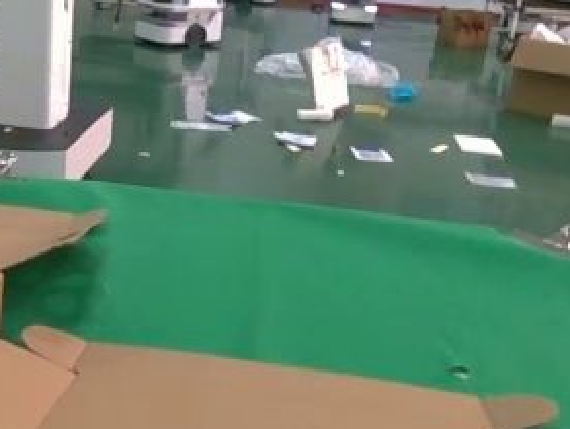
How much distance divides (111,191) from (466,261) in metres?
0.32

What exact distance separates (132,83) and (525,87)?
224.8 cm

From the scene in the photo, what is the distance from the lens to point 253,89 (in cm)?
459.9

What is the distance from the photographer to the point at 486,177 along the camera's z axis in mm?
3618

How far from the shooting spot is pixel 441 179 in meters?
3.52

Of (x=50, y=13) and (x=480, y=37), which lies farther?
(x=480, y=37)

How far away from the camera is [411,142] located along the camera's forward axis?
398.7 cm

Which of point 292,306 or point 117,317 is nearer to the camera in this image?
point 117,317

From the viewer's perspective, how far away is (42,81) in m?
2.50

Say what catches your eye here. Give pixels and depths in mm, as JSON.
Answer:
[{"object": "green table cover", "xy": [314, 267], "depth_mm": 657}]

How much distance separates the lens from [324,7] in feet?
20.82

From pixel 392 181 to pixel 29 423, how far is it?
3103mm

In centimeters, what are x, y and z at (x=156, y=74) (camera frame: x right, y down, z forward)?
(-75.5, -82.2, 467.5)

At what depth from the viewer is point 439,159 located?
3.79m

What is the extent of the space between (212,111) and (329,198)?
1141 mm

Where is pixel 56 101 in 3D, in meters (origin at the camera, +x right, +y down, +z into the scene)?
(-0.760, -0.377, 2.601)

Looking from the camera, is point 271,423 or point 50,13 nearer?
point 271,423

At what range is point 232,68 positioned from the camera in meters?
4.98
